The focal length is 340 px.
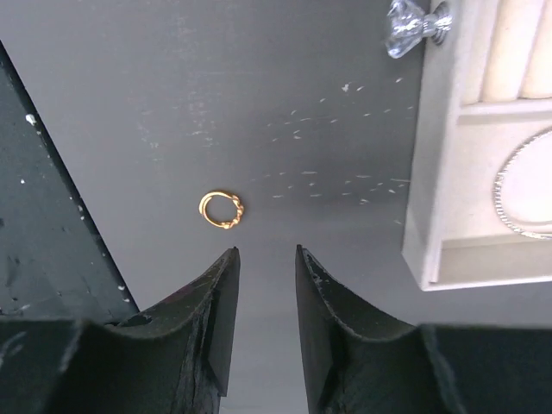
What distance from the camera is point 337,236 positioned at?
18.1cm

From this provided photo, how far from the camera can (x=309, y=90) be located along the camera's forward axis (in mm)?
142

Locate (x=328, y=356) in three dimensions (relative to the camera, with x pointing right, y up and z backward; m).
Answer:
(0.010, -0.029, -0.067)

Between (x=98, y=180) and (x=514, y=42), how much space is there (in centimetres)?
18.3

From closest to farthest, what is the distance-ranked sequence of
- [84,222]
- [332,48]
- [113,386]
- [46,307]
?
1. [113,386]
2. [332,48]
3. [84,222]
4. [46,307]

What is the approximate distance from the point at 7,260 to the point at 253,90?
0.539 feet

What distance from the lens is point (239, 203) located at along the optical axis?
0.170 meters

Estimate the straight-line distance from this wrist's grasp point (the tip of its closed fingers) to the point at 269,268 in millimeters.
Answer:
46

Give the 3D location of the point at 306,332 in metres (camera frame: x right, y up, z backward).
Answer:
(0.010, -0.038, -0.105)

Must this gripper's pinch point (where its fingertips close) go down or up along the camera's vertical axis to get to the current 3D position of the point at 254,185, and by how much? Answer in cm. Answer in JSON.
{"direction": "up", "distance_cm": 3.2}

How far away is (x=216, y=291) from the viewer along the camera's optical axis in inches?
3.69

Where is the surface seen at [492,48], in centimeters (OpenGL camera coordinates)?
(7.7, 5.8, -11.9)

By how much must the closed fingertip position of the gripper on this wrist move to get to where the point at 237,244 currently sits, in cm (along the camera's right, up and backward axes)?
(-1.7, 0.1, -3.5)

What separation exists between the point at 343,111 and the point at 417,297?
0.127 metres

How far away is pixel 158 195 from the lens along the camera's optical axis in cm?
16.8

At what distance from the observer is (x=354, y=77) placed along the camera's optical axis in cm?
13.9

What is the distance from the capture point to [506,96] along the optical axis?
12.8 cm

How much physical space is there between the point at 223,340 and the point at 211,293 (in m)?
0.016

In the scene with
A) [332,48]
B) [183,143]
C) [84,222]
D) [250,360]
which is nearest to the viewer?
[332,48]

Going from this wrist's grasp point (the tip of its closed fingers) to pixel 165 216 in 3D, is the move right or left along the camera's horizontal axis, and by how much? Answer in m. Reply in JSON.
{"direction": "left", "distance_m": 0.054}

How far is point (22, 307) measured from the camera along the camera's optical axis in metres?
0.202

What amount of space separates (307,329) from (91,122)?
127mm

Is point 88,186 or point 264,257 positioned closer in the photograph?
point 88,186

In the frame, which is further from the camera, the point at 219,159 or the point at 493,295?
the point at 493,295

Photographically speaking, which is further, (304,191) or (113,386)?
(304,191)

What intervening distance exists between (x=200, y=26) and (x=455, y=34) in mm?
91

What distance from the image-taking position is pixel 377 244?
184 mm
